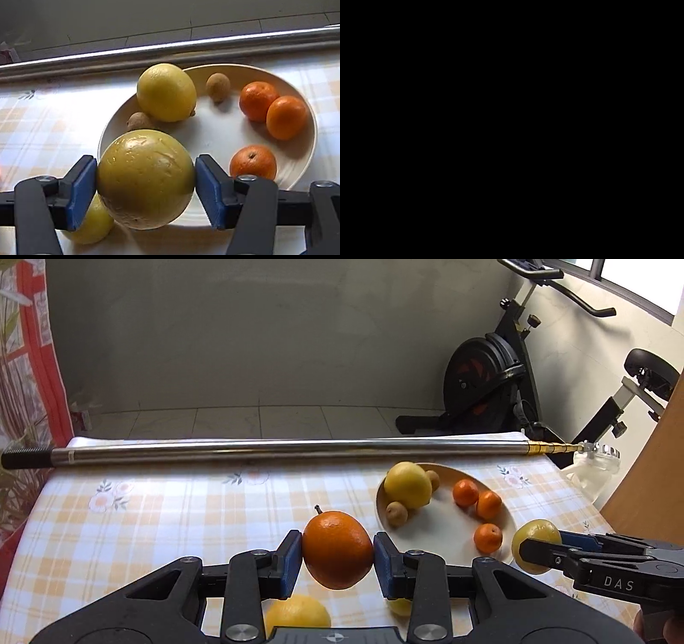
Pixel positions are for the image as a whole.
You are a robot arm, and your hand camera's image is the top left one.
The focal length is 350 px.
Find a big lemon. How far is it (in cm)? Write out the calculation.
Pixel: (166, 92)
Edges: (136, 92), (196, 92)
Span in pixels = 196 − 136 = 60 px
True span ≈ 5.8 cm
Depth = focal length × true span / span in pixels = 350 × 5.8 / 60 = 33.8 cm
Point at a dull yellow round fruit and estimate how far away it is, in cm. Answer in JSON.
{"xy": [145, 180], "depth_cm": 11.8}
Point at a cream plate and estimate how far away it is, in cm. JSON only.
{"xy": [303, 159], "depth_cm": 25.1}
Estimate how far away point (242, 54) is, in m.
0.410
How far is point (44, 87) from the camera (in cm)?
48.0
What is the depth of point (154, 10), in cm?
150.1
